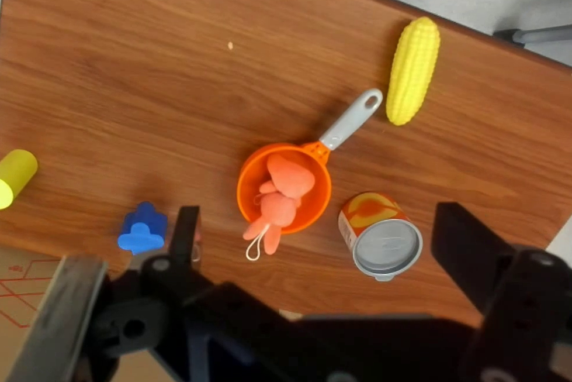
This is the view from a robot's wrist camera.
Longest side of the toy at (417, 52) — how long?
8.9 centimetres

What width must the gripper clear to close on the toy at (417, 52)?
3.2 centimetres

